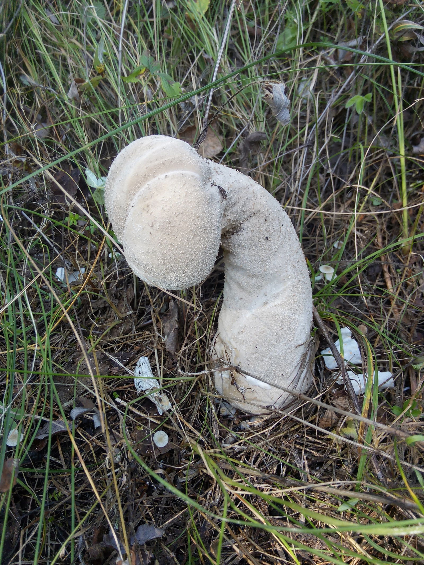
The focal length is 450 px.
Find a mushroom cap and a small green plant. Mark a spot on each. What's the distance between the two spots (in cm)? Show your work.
Mushroom cap: pixel (164, 211), depth: about 17.0 cm
Small green plant: pixel (155, 73), depth: about 25.2 cm
Difference across the image: about 9.1 cm
Depth difference = 25.2 - 17.0 = 8.2 cm
Straight-line distance = sqrt(difference across the image^2 + depth difference^2) = sqrt(9.1^2 + 8.2^2) = 12.2 cm
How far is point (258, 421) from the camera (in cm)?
23.6
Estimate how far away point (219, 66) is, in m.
0.278
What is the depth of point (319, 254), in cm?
28.9
